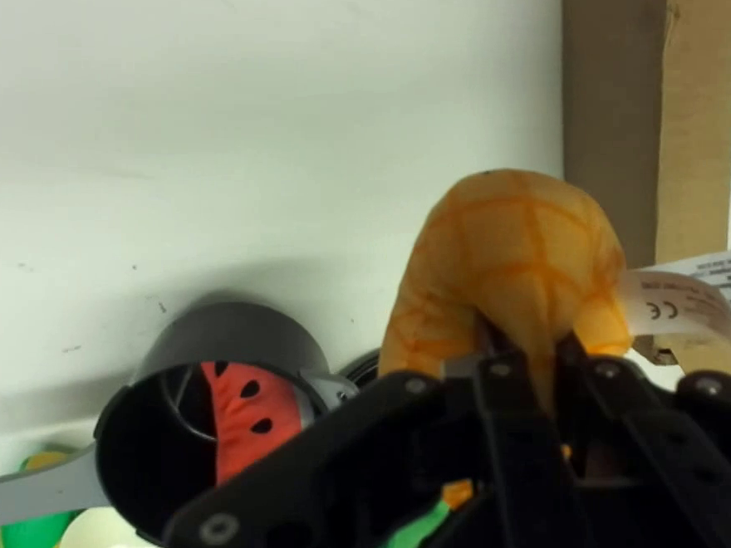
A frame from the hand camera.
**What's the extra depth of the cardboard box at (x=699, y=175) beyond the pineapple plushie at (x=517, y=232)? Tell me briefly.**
Close to 9.5 centimeters.

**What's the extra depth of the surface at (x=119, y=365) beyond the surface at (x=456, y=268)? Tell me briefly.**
Close to 20.3 centimeters.

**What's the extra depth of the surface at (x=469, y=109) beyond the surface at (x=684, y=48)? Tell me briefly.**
Close to 10.3 centimeters.

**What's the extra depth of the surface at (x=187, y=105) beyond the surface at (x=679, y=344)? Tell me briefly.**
Close to 5.7 centimeters.

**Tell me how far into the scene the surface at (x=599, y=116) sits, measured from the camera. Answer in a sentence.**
The surface at (x=599, y=116) sits about 30.0 centimeters away.

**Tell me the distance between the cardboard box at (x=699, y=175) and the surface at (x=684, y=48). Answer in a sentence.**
I'd say 5.2 centimeters.

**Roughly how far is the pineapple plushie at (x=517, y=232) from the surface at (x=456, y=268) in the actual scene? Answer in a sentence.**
The distance is about 1.8 centimeters.

